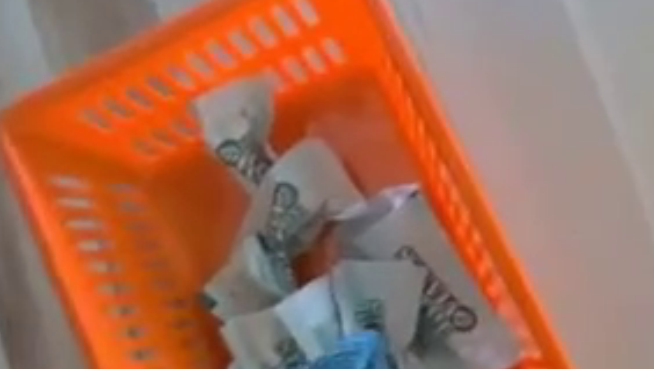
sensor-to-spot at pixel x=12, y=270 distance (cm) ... 28.6
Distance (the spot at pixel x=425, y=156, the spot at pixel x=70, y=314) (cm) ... 11.1
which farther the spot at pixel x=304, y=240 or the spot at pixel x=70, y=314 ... spot at pixel x=304, y=240
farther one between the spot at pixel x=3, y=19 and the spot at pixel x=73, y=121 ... spot at pixel x=3, y=19
